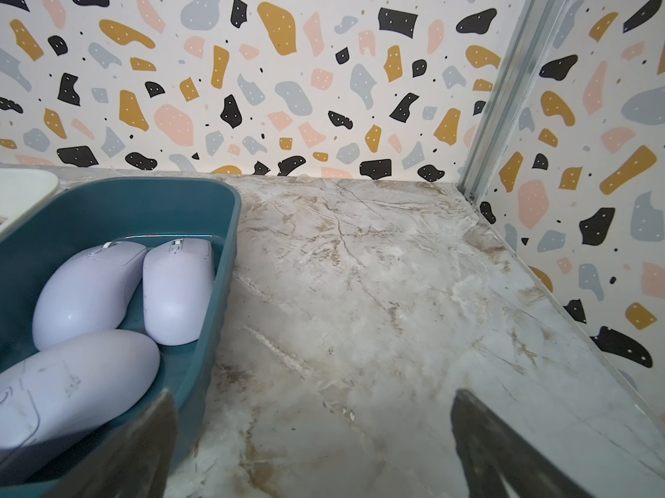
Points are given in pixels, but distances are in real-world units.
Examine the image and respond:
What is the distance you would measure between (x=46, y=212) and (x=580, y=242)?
0.537 meters

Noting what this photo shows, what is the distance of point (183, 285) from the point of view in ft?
0.687

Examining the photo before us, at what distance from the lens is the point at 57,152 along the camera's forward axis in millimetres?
418

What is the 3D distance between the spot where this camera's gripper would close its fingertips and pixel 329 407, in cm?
10.8

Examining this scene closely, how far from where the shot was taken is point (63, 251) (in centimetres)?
22.9

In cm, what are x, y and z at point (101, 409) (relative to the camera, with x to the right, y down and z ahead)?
(-13.4, 8.6, 15.3)

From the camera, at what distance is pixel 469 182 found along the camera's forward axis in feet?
1.623

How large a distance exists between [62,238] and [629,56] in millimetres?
560

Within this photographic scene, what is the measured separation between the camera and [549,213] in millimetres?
379

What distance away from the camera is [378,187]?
1.439 ft

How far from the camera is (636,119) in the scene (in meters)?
0.290

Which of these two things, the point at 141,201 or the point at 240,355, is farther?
the point at 141,201

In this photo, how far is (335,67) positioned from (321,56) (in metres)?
0.024

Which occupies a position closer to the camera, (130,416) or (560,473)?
(560,473)

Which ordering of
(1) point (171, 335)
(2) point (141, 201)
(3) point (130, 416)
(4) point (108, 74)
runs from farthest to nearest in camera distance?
(4) point (108, 74)
(2) point (141, 201)
(1) point (171, 335)
(3) point (130, 416)

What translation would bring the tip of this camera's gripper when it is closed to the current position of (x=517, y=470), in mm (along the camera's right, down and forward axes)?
(49, -1, -26)

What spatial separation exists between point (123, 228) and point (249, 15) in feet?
0.954

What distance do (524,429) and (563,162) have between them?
310 mm

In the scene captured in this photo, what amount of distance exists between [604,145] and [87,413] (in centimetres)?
49.8

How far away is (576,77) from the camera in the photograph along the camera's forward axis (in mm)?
345

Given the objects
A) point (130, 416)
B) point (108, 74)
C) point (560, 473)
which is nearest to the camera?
point (560, 473)

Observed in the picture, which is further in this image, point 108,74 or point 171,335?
point 108,74

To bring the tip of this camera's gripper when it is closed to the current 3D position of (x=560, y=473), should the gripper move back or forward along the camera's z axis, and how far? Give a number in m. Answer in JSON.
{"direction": "back", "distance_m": 0.030}

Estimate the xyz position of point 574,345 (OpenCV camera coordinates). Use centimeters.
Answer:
(20.6, 7.7, 25.2)

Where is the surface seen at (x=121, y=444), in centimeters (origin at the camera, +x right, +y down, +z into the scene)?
(-5.4, 4.6, 6.8)

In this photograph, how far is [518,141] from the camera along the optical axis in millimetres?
428

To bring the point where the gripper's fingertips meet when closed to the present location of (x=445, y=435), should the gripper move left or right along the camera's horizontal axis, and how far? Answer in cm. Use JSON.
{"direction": "right", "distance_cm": 7.8}
